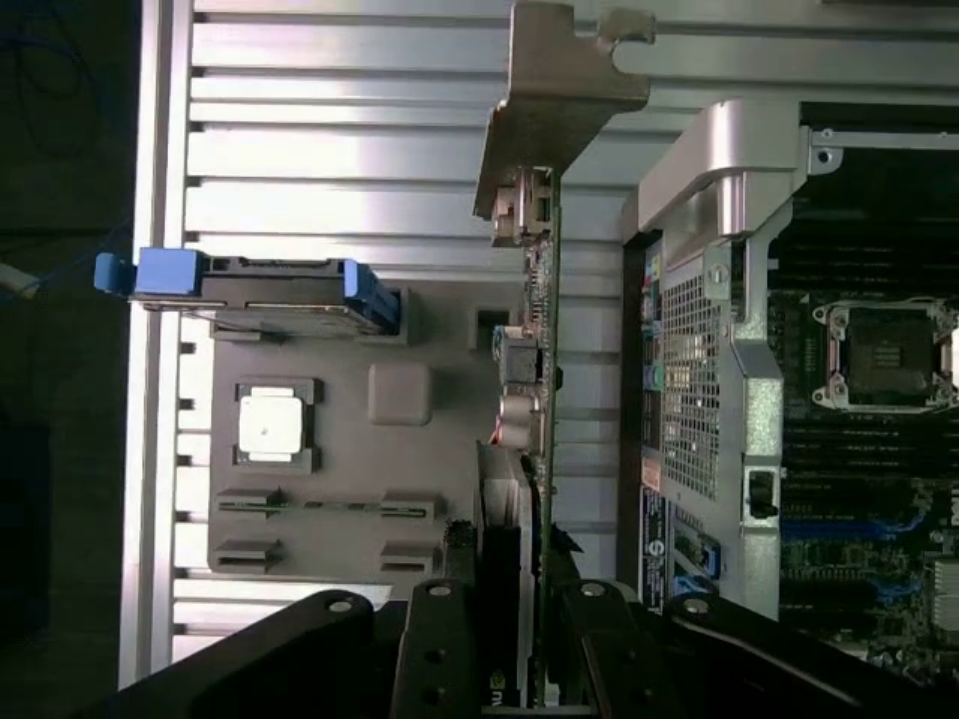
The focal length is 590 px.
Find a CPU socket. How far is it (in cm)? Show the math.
Location: (887, 348)
Edges: (885, 303), (885, 412)
Size in the image = 412 - 303 = 109 px
Actual size ≈ 7.4 cm
Depth = focal length · actual size / size in the image = 590 · 7.4 / 109 = 40.1 cm
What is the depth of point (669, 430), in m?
0.345
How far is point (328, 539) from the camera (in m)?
0.408
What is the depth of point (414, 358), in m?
0.411
